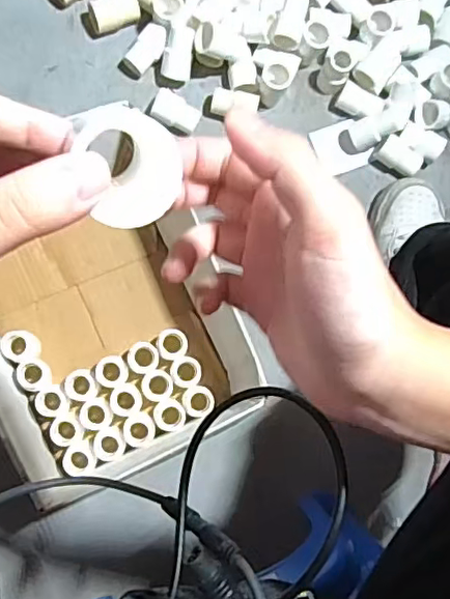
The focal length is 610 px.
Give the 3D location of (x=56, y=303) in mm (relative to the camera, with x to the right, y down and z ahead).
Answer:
(-173, 5, 626)

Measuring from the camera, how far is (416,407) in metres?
0.197

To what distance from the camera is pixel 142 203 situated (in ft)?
0.586

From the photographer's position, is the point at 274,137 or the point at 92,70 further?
the point at 92,70

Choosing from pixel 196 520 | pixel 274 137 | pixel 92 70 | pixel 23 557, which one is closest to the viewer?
pixel 274 137

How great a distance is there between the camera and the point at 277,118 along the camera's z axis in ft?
2.245

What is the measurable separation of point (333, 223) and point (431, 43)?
59.7cm

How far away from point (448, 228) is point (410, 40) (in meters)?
0.283

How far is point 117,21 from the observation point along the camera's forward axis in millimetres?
648

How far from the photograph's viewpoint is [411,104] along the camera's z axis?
663mm

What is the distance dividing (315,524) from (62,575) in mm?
254

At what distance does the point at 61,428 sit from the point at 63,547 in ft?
0.385

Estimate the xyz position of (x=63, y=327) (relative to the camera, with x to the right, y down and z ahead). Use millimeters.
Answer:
(-167, 30, 627)

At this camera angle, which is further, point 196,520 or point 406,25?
point 406,25

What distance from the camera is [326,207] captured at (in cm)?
18.2

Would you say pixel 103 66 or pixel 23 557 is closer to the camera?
pixel 23 557

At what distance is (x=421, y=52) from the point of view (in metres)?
0.684

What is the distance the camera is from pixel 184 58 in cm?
64.4

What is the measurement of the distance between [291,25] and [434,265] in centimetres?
30.4

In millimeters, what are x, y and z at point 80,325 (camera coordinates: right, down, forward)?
(-150, 28, 630)

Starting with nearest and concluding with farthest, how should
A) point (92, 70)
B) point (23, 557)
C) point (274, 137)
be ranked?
point (274, 137) → point (23, 557) → point (92, 70)

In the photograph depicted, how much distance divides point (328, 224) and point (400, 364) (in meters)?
0.051

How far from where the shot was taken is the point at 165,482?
0.591 m
